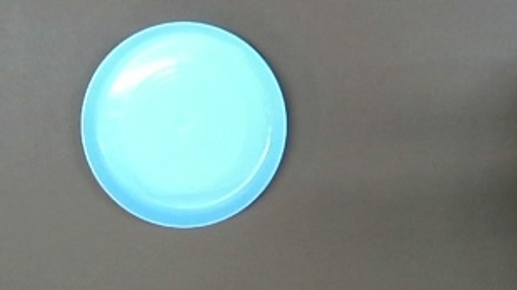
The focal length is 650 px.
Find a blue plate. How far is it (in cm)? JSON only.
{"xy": [185, 114], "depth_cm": 59.2}
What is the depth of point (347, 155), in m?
0.594
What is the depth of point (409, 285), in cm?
59.5
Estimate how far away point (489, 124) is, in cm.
59.1
